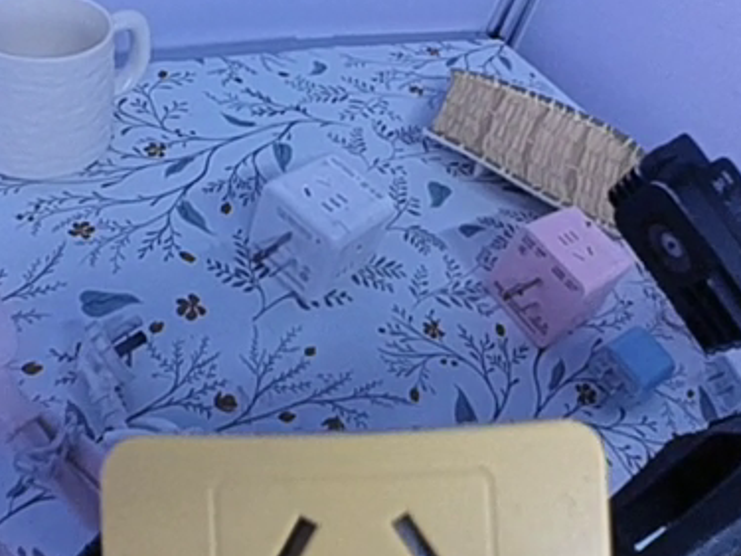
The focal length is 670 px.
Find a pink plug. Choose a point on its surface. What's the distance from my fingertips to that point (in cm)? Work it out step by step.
Where the fingertips would meet: pixel (363, 546), depth ≈ 9.4 cm
Pink plug: pixel (562, 264), depth ≈ 38.4 cm
Ahead = object depth − fingertip depth = 38.4 − 9.4 = 29.0 cm
Right of the fingertips ≈ 11.7 cm
Down from the fingertips ≈ -1.7 cm
Straight-line distance = √(ahead² + right² + down²) = √(29.0² + 11.7² + (-1.7)²) = 31.3 cm
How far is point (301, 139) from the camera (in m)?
0.493
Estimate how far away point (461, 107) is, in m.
0.556
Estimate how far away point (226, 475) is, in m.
0.070
